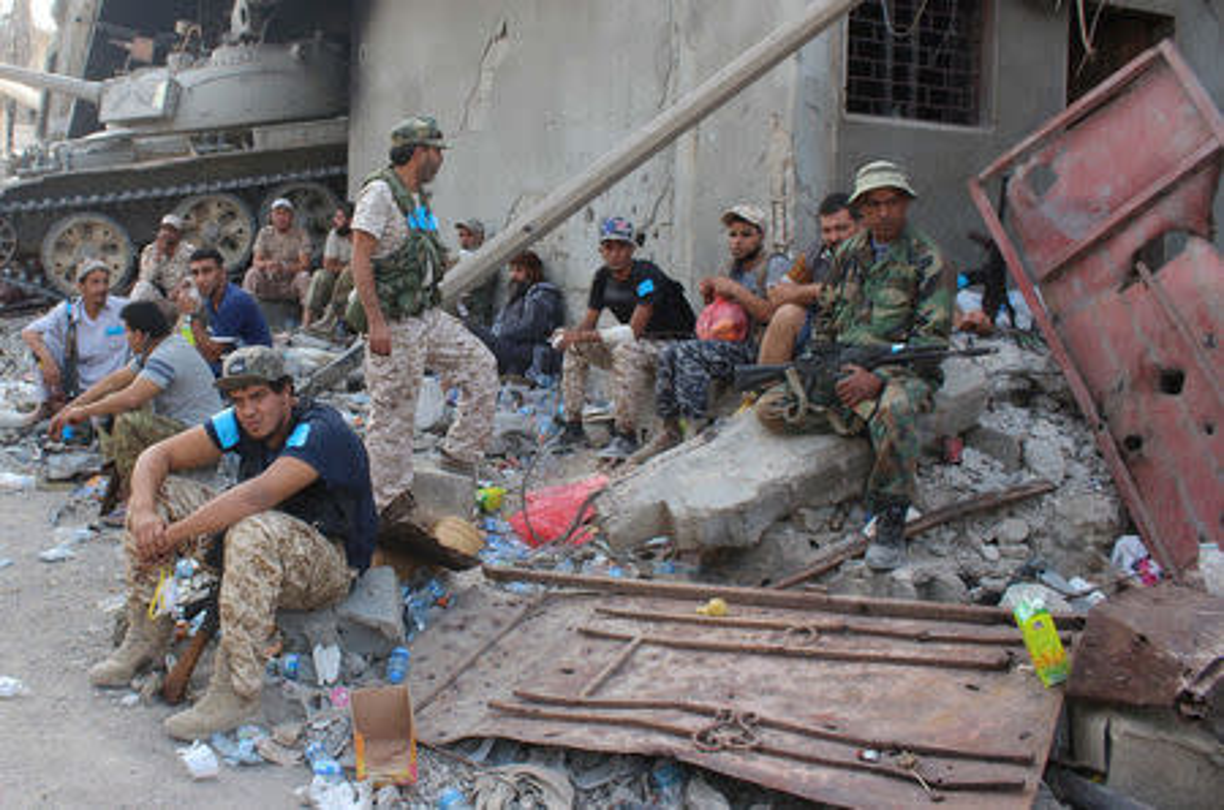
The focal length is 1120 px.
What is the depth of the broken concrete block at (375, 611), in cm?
405.5
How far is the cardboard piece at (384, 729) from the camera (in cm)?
335.9
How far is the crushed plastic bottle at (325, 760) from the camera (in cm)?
332.0
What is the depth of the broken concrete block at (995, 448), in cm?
551.2
